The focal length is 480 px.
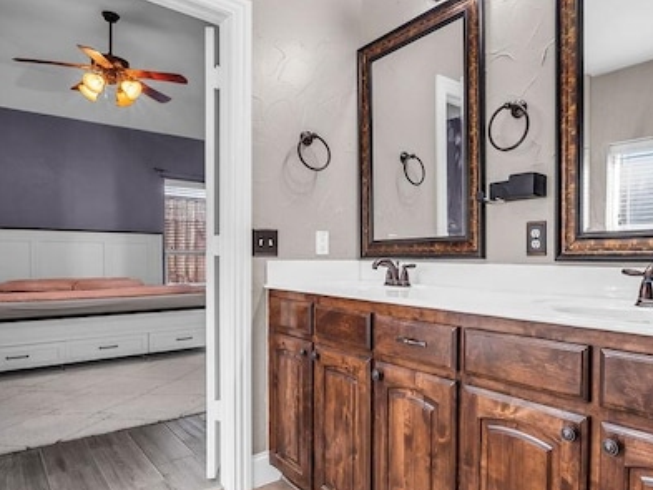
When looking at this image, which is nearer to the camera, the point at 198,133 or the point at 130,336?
the point at 130,336

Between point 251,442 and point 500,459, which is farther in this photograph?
point 251,442

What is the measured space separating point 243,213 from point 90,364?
10.2 feet

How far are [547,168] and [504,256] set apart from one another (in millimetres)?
361

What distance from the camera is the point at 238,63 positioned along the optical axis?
2.14 meters

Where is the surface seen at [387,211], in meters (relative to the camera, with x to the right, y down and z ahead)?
(0.30, -0.16, 2.28)

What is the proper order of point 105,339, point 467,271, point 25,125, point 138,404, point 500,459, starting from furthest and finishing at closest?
1. point 25,125
2. point 105,339
3. point 138,404
4. point 467,271
5. point 500,459

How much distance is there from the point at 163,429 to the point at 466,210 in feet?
7.02

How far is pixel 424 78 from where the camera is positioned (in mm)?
2098

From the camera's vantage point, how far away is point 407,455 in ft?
4.58

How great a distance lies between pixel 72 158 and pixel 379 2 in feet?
15.6

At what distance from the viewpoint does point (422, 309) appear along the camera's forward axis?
1.36 m

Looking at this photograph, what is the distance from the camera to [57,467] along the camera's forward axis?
244 cm

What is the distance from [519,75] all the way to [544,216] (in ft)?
1.75

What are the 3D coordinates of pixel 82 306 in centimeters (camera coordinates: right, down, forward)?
(-203, 53, 442)

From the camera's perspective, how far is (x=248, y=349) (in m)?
2.15

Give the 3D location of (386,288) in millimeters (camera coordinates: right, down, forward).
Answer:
(248, 175, 1918)

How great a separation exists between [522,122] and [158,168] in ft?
18.1

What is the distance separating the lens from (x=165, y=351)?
4850 mm

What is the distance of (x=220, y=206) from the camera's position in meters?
2.18

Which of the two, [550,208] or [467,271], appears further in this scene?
[467,271]

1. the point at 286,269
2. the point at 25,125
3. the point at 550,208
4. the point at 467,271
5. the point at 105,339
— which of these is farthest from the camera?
the point at 25,125

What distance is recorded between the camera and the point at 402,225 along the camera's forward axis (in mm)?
2198
